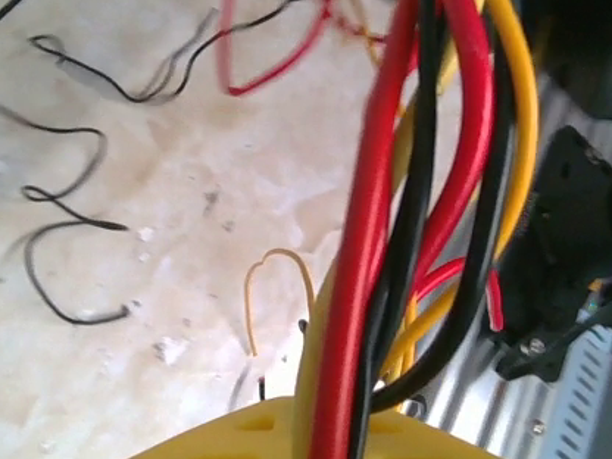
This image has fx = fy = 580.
What's the z-distance of point (293, 6) from the camera?

36.2 cm

What's the z-distance of point (243, 340) from the camera?

29.5 cm

What's the z-distance of point (87, 199) from the camera?

27.6 cm

What's the z-distance of point (177, 216) from the camera?

29.4 cm

What's the z-distance of point (565, 108) from the camera?

47.1 cm

What's the z-distance of point (31, 153) from the camera?

26.8 cm

